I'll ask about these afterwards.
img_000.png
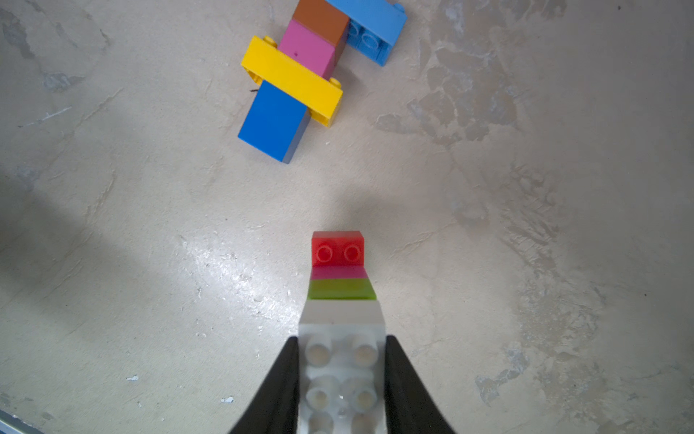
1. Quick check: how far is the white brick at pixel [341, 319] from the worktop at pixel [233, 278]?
14.5 centimetres
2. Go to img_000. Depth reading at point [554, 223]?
21.7 centimetres
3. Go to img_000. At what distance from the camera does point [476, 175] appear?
20.7 centimetres
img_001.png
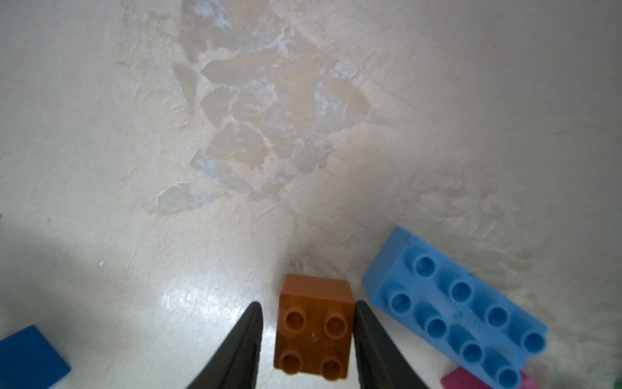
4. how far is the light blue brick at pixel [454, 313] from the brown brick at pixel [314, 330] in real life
5.6 centimetres
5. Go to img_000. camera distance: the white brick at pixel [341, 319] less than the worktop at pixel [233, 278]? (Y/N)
Y
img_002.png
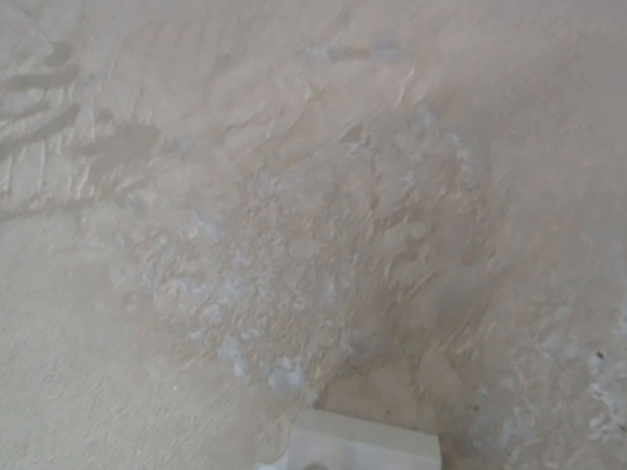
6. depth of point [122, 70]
14.4 centimetres
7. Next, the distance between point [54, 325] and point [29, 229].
2.4 centimetres
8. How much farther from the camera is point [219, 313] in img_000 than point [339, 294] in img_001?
11.2 centimetres
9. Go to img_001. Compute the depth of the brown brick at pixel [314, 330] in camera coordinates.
8.8 centimetres
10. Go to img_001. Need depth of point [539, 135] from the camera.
10.2 centimetres
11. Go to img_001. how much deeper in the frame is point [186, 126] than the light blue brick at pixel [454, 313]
2.4 centimetres
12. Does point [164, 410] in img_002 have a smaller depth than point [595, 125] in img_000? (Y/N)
Y
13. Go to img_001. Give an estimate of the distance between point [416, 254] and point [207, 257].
9.8 centimetres
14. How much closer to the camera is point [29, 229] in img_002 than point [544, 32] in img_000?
5.1 centimetres
